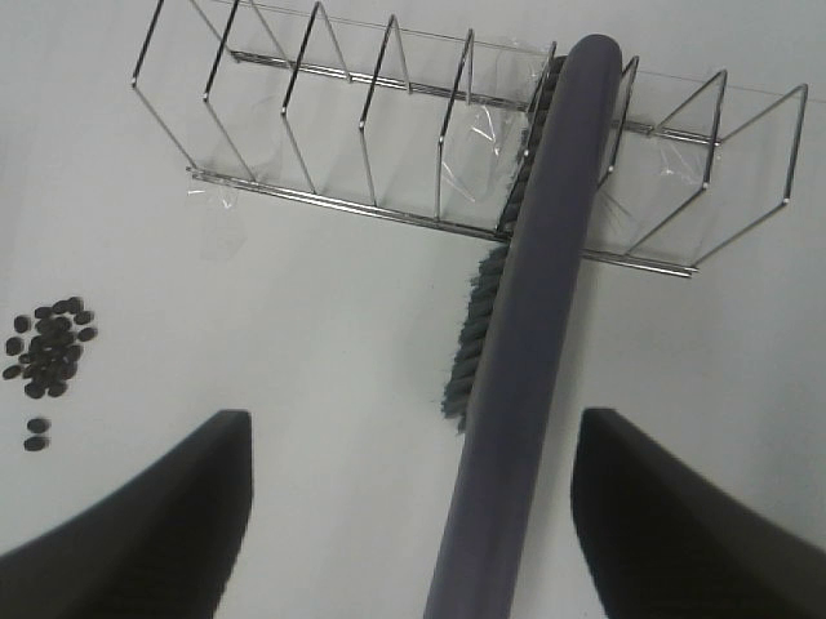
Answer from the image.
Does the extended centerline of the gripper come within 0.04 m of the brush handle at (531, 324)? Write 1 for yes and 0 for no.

0

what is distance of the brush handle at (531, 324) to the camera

0.262 m

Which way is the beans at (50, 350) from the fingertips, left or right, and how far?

0.206 m left

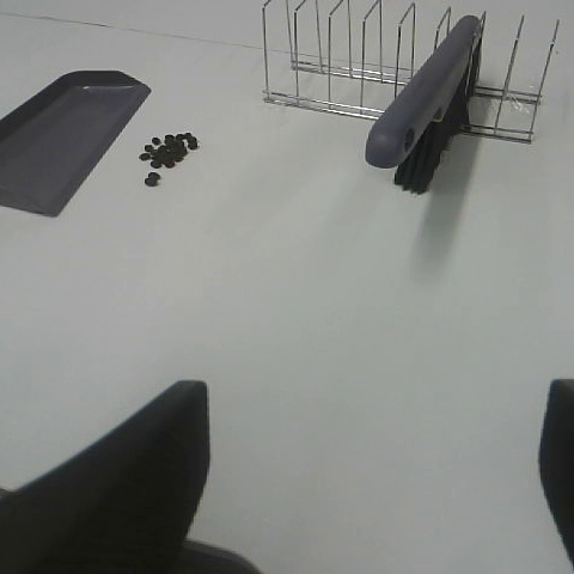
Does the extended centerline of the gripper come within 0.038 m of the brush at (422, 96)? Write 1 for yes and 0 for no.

0

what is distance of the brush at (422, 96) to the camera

0.459 m

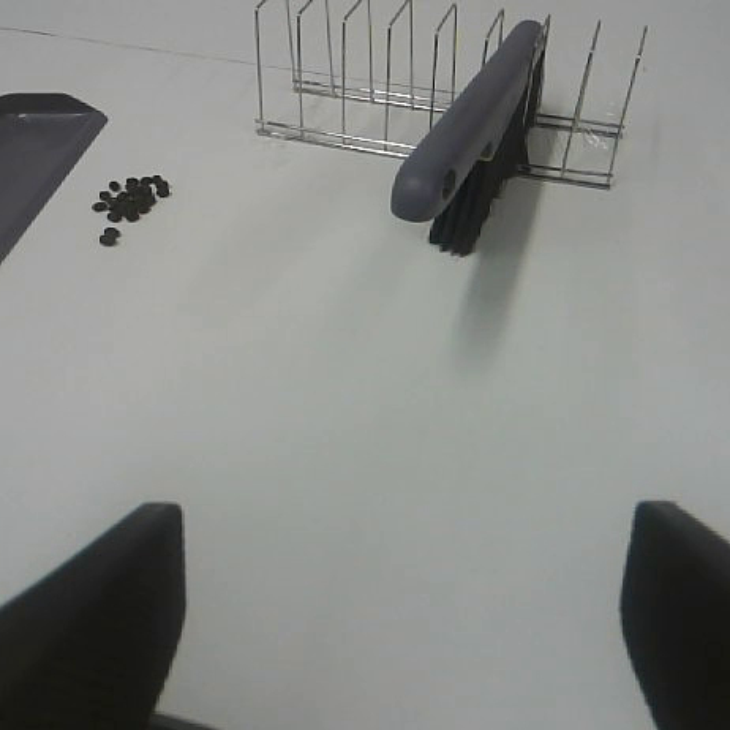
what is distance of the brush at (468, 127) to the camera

0.460 m

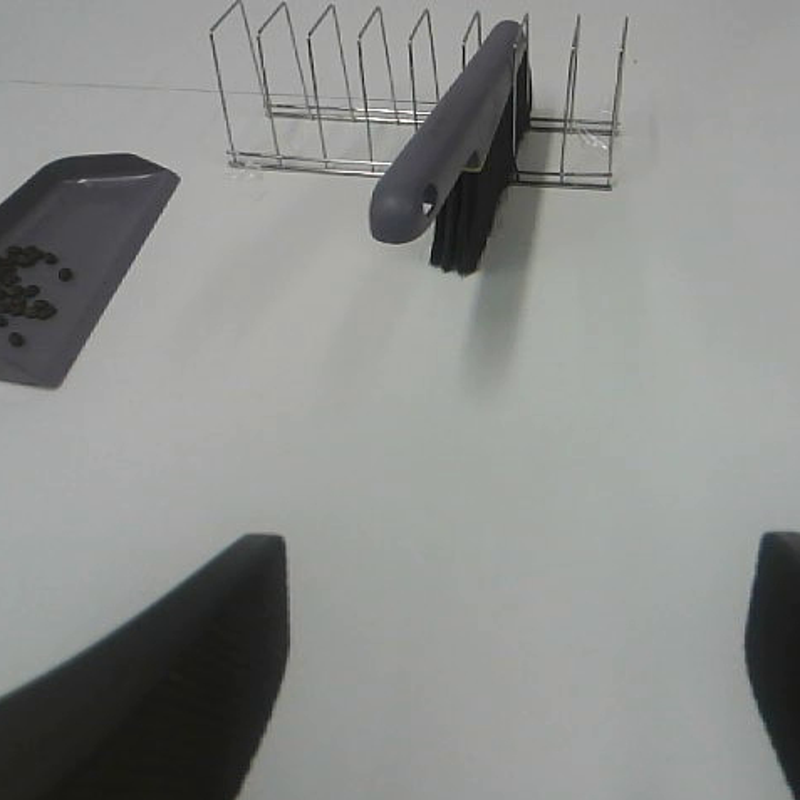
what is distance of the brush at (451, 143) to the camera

0.461 m

